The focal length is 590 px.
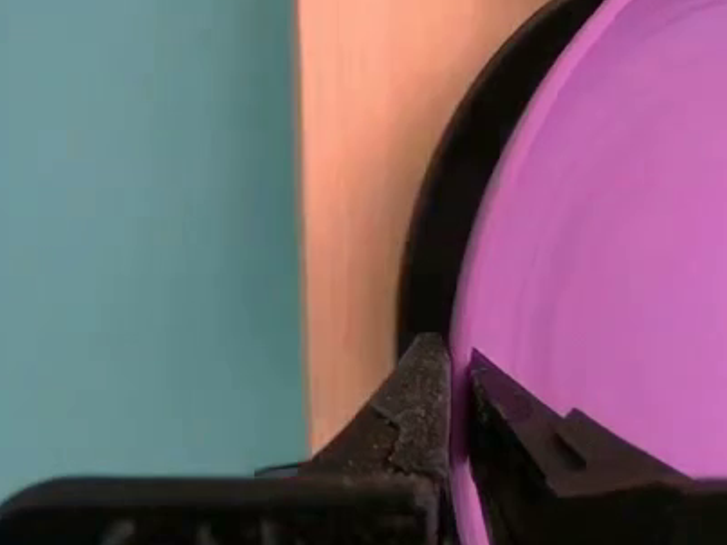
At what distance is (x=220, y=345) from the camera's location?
29.2cm

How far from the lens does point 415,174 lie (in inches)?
6.47

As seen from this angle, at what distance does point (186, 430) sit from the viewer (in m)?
0.29

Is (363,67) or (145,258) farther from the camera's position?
(145,258)

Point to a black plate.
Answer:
[439,199]

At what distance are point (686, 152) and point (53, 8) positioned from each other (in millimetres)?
267

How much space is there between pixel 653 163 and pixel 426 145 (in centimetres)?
6.1

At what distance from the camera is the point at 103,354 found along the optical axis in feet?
0.91

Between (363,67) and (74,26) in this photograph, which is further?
(74,26)

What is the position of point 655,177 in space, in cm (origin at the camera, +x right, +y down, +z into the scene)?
(6.6, -2.1, 12.9)

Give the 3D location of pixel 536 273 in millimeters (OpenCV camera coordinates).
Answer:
(37, 0, 124)

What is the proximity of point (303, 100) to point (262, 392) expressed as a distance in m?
0.18

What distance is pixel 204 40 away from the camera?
0.927 feet

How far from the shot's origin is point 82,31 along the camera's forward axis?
10.49 inches

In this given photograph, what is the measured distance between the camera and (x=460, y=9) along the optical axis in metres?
0.17

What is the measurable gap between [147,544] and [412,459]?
3.1 cm

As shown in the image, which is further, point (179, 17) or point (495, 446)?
point (179, 17)

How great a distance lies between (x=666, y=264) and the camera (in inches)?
5.22
